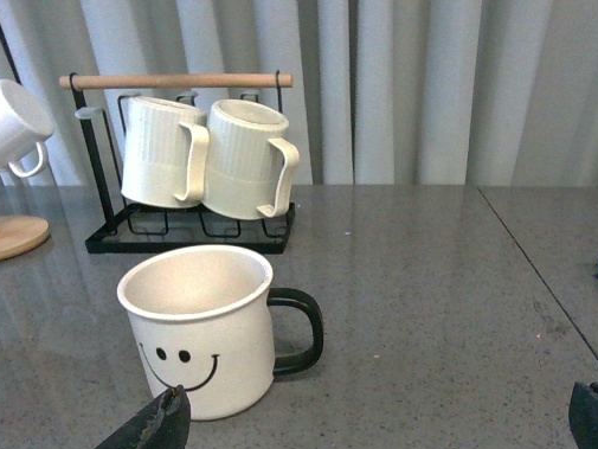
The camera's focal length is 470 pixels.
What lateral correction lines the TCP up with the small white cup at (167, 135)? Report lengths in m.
0.165 m left.
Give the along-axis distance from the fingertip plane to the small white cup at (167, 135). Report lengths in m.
Approx. 0.393 m.
